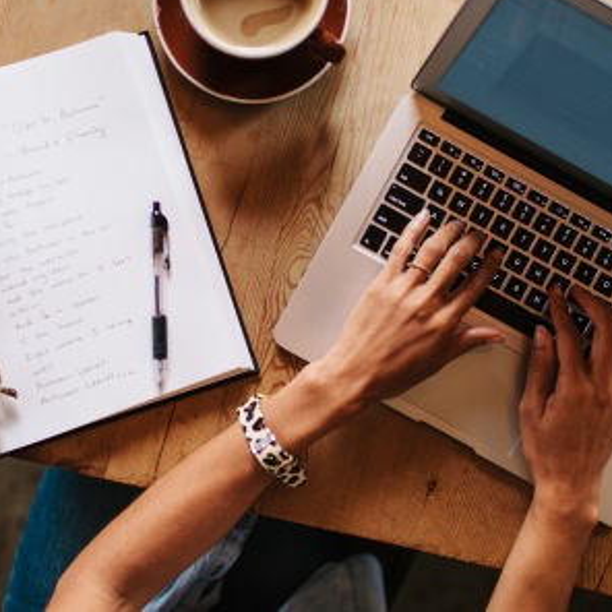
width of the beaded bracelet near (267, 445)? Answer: 2.0cm
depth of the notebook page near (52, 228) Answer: 98.3cm
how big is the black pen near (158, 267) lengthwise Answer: 14.3cm
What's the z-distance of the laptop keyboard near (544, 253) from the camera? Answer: 97.8cm
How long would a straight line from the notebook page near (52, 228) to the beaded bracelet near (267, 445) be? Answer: 23.4cm
